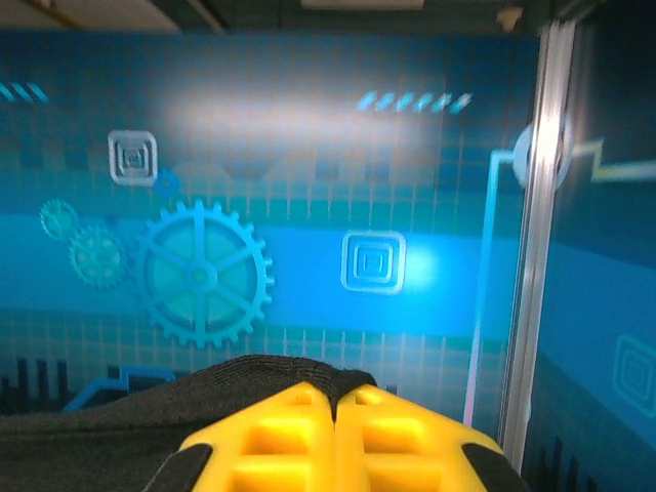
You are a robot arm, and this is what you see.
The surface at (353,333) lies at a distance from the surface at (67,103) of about 682 millimetres.
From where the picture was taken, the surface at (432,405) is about 769 millimetres away.
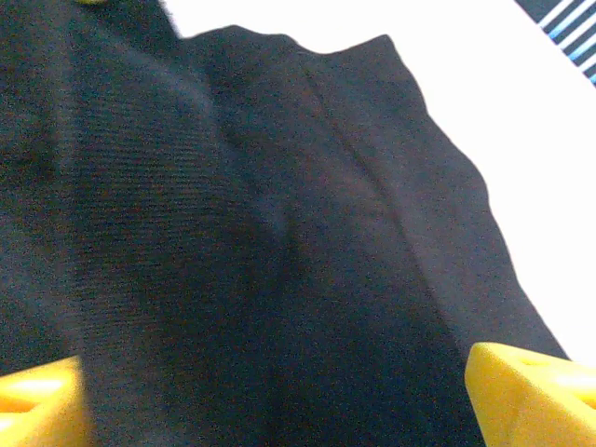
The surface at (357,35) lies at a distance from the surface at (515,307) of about 216 millimetres.
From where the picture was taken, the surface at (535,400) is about 65 millimetres away.
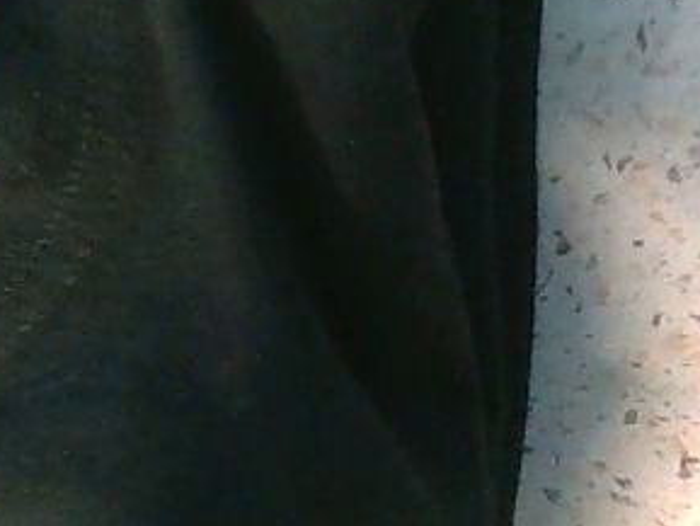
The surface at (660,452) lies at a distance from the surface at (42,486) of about 88 millimetres.
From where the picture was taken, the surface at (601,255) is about 136 millimetres away.
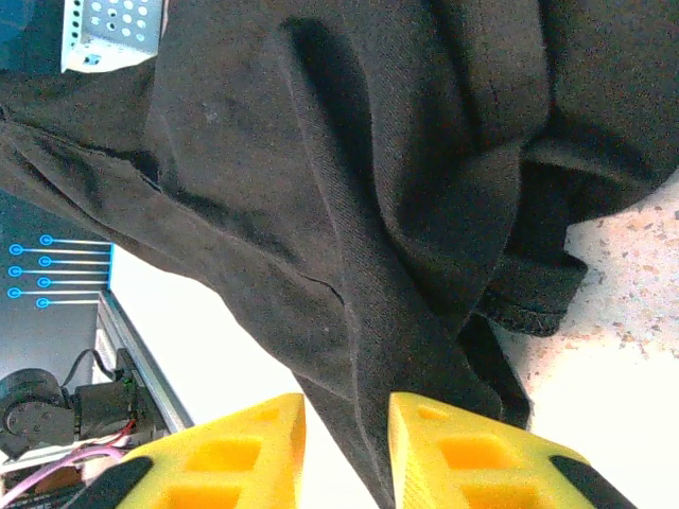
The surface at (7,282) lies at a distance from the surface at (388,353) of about 786 millimetres.
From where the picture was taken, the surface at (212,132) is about 231 millimetres away.
